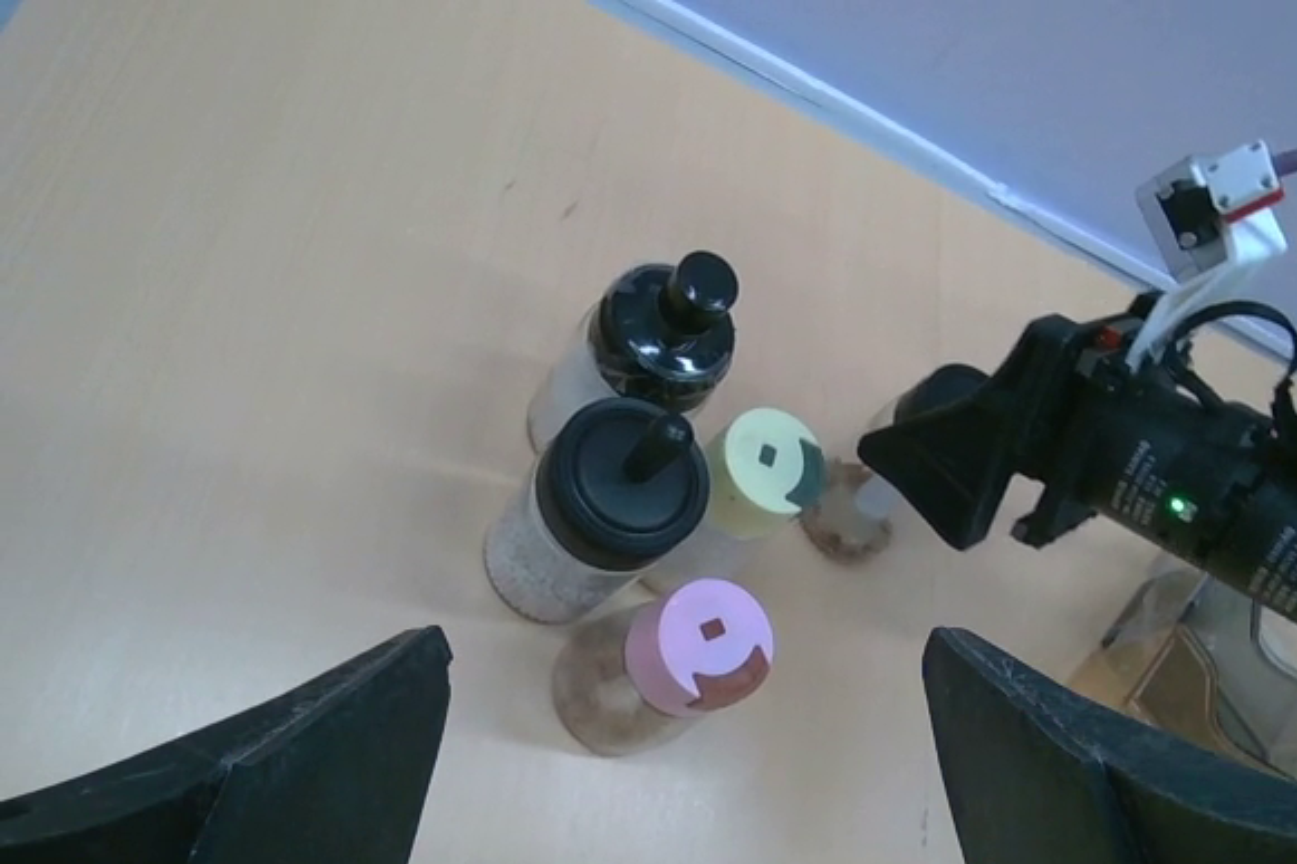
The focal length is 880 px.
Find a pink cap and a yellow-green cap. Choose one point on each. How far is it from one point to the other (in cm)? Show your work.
Pink cap: at (697, 646), depth ≈ 31.2 cm
Yellow-green cap: at (766, 458), depth ≈ 35.0 cm
Gap across the image ≈ 7.6 cm
Depth gap = 35.0 − 31.2 = 3.8 cm
Distance = √(gap across the image² + depth gap²) = √(7.6² + 3.8²) = 8.5 cm
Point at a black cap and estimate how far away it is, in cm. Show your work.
Position in the image: (621, 478)
Edges: (562, 544), (687, 420)
Span in the image = √((687 − 562)² + (544 − 420)²) = 176 px
True span ≈ 6.5 cm
Distance = focal length × true span / span in the image = 880 × 6.5 / 176 = 32.5 cm
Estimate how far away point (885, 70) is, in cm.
58.8
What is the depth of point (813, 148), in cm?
57.2
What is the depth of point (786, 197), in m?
0.55
